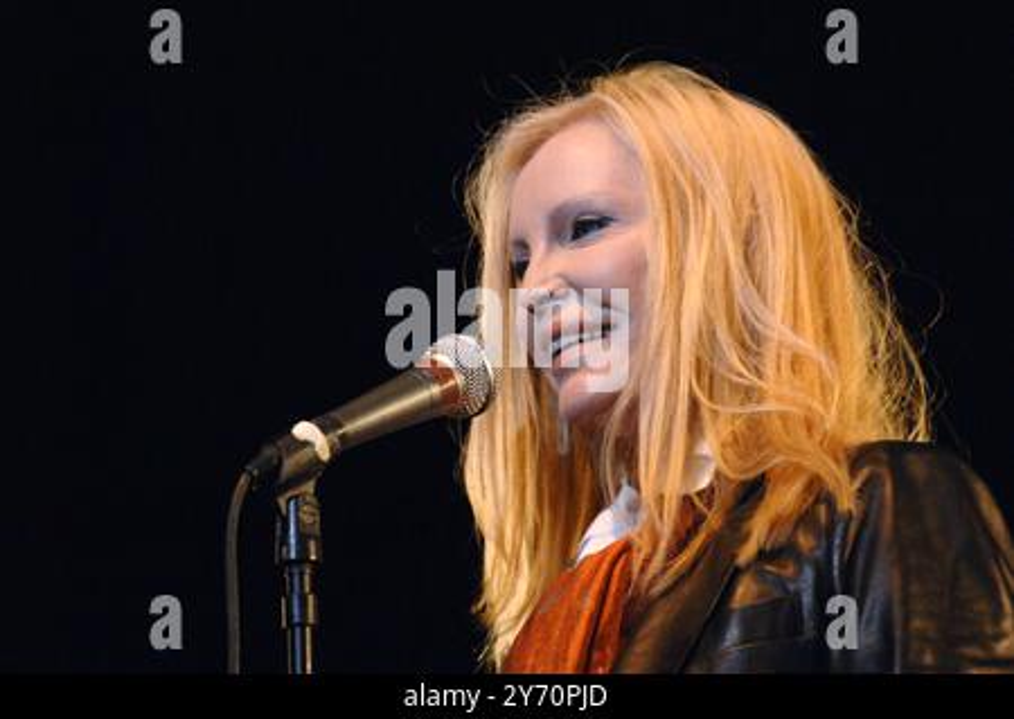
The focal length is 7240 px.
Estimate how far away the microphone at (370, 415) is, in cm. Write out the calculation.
Edges: (243, 469), (493, 371)
Actual size parallel to the image plane ≈ 15.9 cm
Size in the image = √((493 − 243)² + (469 − 371)²) = 269 px
Depth = focal length × actual size / size in the image = 7240 × 15.9 / 269 = 427.9 cm
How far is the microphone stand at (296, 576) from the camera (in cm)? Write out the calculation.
Edges: (299, 483), (298, 674)
Actual size parallel to the image plane ≈ 11.1 cm
Size in the image = √((299 − 298)² + (674 − 483)²) = 191 px
Depth = focal length × actual size / size in the image = 7240 × 11.1 / 191 = 420.8 cm
